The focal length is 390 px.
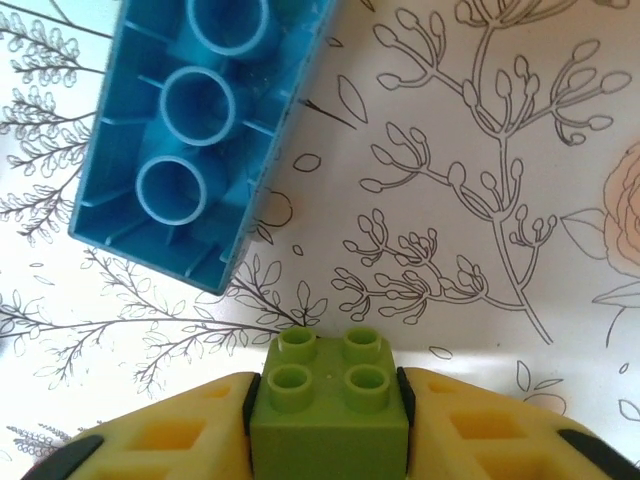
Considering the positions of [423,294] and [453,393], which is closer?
[453,393]

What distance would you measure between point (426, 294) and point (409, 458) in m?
0.04

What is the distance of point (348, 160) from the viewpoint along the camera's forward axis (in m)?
0.09

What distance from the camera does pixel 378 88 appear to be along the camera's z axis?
0.09 meters

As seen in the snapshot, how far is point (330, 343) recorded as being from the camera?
0.336ft

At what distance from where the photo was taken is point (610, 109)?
0.09 m

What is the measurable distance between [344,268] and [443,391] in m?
0.04

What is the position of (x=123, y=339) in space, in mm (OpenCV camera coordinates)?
(-55, 28, 108)

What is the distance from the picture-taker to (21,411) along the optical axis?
4.60 inches

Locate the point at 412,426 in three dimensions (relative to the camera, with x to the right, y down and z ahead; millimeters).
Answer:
(18, 37, 77)

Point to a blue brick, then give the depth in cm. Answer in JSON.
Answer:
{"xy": [200, 130], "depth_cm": 7.2}

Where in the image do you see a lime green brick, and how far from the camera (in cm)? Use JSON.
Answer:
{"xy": [330, 430], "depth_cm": 7.5}

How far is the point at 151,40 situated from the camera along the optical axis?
0.07m

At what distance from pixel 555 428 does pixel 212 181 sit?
2.90 inches

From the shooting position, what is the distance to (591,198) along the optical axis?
91 mm

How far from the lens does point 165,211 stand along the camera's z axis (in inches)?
2.96

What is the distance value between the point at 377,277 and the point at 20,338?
0.10 m

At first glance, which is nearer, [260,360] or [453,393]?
[453,393]

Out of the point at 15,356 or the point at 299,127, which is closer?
the point at 299,127
